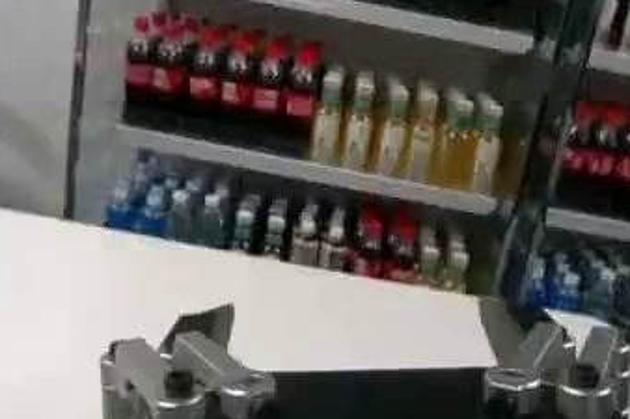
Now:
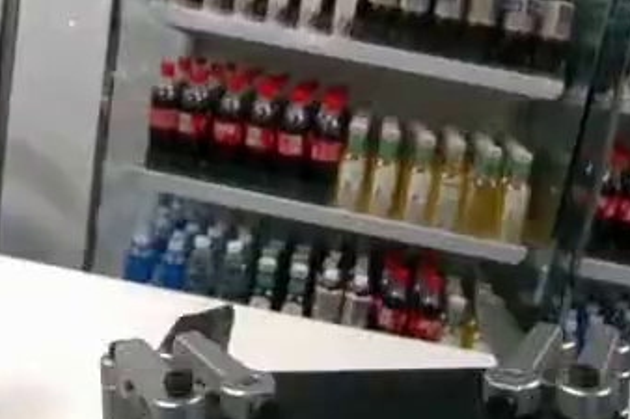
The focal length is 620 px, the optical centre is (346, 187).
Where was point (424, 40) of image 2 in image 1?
out of view
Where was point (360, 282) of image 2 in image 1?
[336, 233]
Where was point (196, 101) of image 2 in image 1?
[171, 56]
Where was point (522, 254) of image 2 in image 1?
[493, 205]
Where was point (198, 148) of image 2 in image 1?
[174, 103]
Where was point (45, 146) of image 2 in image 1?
[20, 103]
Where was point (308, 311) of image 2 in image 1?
[286, 262]
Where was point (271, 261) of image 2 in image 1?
[248, 214]
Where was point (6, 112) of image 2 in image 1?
out of view
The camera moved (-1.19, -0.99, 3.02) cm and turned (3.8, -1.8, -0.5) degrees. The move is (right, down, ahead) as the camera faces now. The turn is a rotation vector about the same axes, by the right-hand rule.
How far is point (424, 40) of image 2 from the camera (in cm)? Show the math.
Match in image 1: out of view, so can't triangulate
Estimated depth ~ 132.9 cm
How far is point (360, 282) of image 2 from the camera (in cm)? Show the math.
Match in image 1: (336, 233)
Lens distortion: small
Without the rotation = (336, 233) rotated by (-3.8, 1.8, 0.5) degrees = (355, 275)
Shift in y = 275 - 282 = -7 px, too small to triangulate
Estimated depth ~ 136.6 cm
